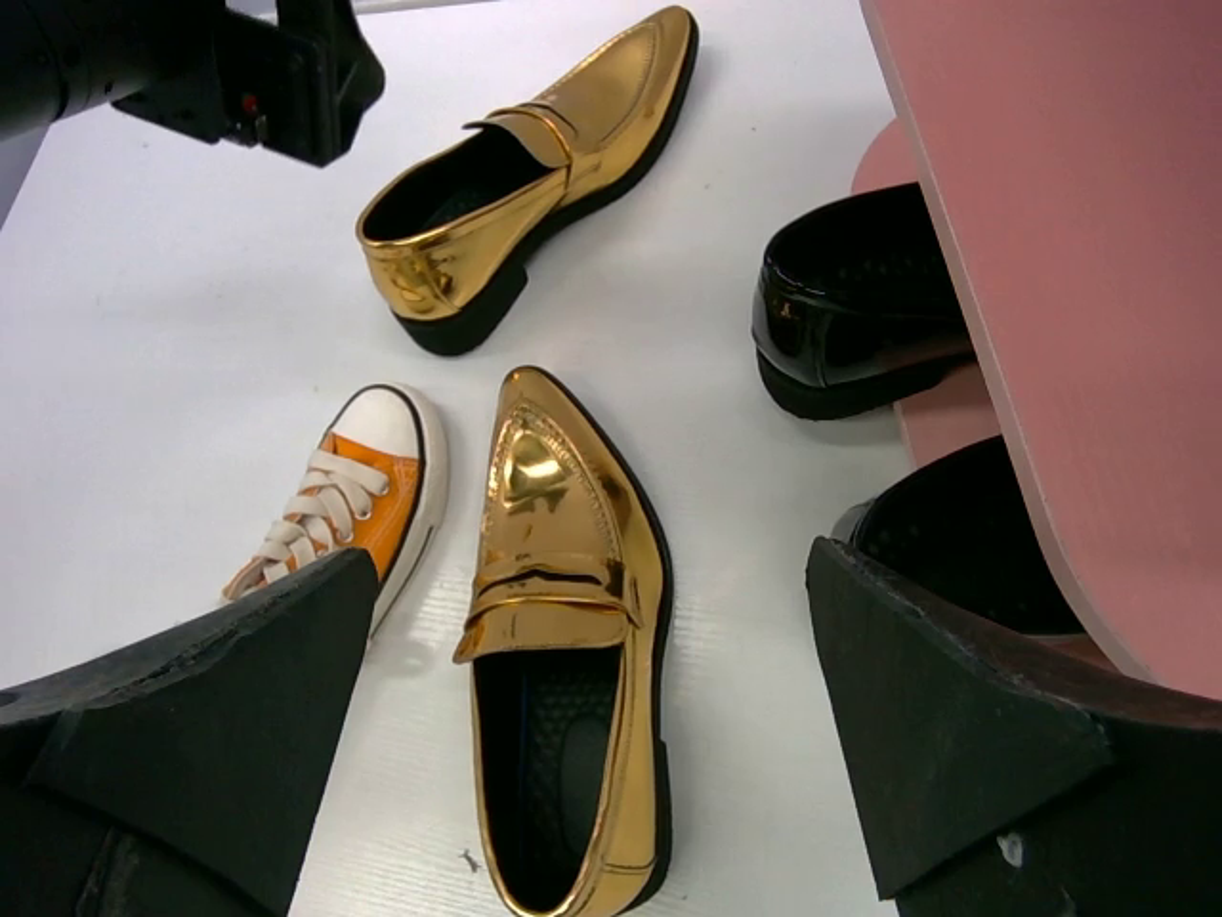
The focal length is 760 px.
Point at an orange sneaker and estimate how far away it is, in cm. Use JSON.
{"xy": [375, 482], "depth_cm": 43.7}
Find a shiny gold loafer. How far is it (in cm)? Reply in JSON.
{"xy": [562, 644], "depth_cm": 33.5}
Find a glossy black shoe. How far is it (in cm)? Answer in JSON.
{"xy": [860, 329], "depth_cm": 34.0}
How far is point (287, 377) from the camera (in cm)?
53.8
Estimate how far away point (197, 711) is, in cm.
8.7
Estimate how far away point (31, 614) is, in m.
0.523
